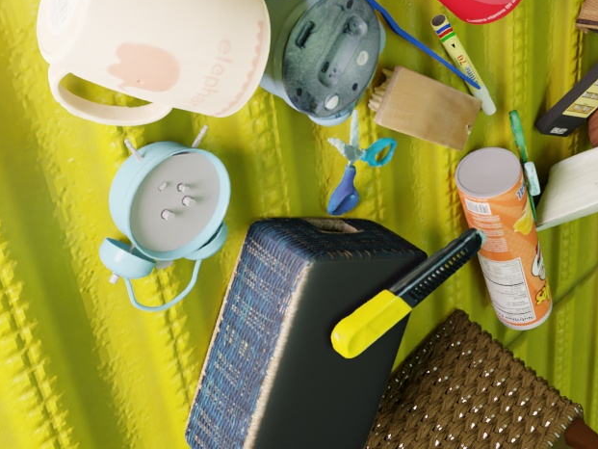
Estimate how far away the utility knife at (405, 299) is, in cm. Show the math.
Edge pixels: (334, 350), (482, 232)
True size across the view: about 14.8 cm
Size in pixels = sqrt((482 - 334)^2 + (350 - 232)^2) = 189 px
Focal length: about 880 px
Distance from the camera = focal length * true size / size in pixels = 880 * 14.8 / 189 = 68.9 cm
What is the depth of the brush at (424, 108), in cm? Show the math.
Edge pixels: (374, 89), (471, 130)
True size across the view: about 8.7 cm
Size in pixels = sqrt((471 - 374)^2 + (130 - 89)^2) = 105 px
Distance from the camera = focal length * true size / size in pixels = 880 * 8.7 / 105 = 72.9 cm
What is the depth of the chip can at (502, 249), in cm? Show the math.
Edge pixels: (480, 148), (532, 329)
True size across the view: about 18.6 cm
Size in pixels = sqrt((532 - 480)^2 + (329 - 148)^2) = 188 px
Distance from the camera = focal length * true size / size in pixels = 880 * 18.6 / 188 = 87.1 cm
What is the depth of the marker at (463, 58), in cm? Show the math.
Edge pixels: (435, 15), (492, 114)
True size across the view: about 10.0 cm
Size in pixels = sqrt((492 - 435)^2 + (114 - 15)^2) = 114 px
Distance from the camera = focal length * true size / size in pixels = 880 * 10.0 / 114 = 77.2 cm
